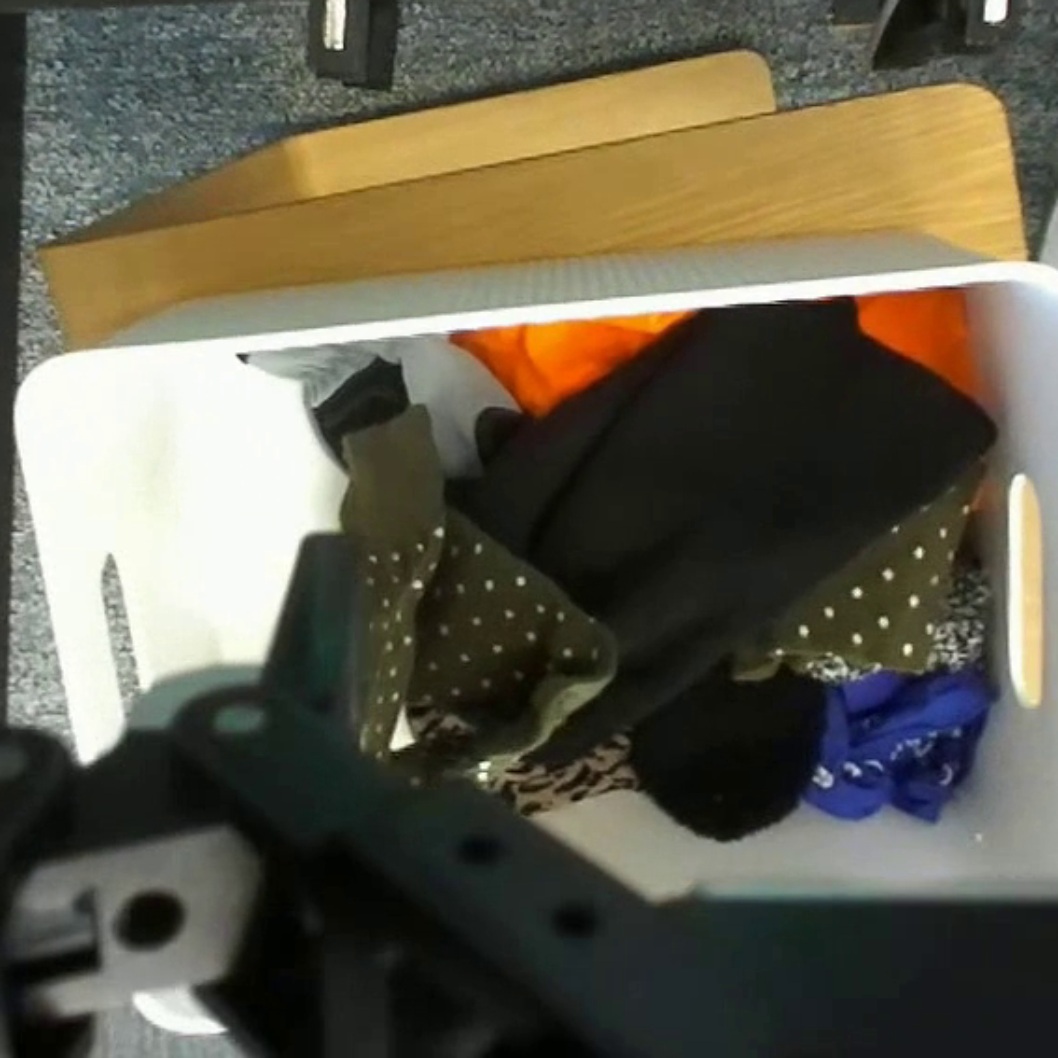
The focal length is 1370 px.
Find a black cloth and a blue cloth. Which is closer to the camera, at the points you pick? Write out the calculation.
Black cloth: at (767, 439), depth ≈ 54.4 cm
Blue cloth: at (900, 719), depth ≈ 62.3 cm
Comparison: 54.4 < 62.3
Answer: black cloth
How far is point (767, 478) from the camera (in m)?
0.543
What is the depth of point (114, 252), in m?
0.632
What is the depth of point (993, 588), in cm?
59.5
